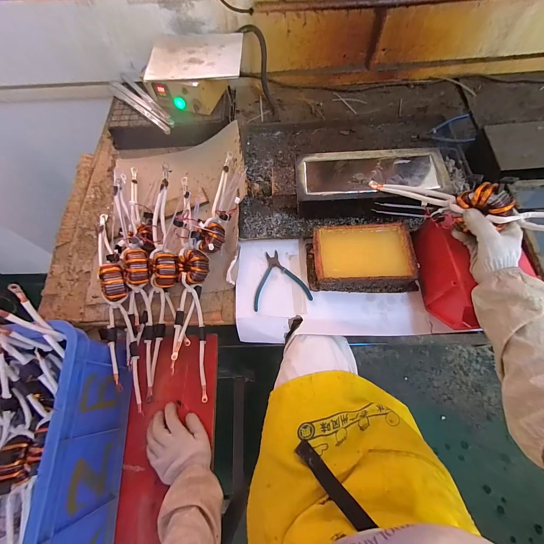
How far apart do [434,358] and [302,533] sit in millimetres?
1131

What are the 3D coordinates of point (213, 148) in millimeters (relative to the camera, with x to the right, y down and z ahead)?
(-172, -365, 791)

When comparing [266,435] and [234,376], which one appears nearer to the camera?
[266,435]

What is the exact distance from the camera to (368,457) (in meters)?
0.42

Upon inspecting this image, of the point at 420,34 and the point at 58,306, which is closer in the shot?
the point at 58,306

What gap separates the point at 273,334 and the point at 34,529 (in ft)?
1.41

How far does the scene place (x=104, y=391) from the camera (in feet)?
1.71

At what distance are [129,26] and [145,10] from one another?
7.1 centimetres

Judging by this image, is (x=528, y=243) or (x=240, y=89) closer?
(x=528, y=243)

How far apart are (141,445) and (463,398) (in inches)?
50.64

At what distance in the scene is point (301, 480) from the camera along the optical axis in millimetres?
404

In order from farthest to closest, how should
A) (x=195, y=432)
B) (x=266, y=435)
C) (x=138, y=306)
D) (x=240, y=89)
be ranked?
(x=240, y=89) → (x=138, y=306) → (x=195, y=432) → (x=266, y=435)

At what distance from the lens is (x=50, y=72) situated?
3.495 ft

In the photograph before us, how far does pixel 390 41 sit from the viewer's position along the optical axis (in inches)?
31.54

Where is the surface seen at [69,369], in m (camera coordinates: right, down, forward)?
(-0.316, 0.153, 0.415)

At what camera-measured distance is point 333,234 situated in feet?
1.87

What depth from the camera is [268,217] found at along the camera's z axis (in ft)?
2.20

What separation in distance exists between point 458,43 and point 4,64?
151.3cm

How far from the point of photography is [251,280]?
597 mm

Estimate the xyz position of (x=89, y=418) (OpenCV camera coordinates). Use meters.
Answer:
(-0.325, 0.261, 0.470)

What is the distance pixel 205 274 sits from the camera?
0.59 metres

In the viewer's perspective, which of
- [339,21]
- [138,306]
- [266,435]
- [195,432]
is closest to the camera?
[266,435]

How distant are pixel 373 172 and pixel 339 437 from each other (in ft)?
1.80
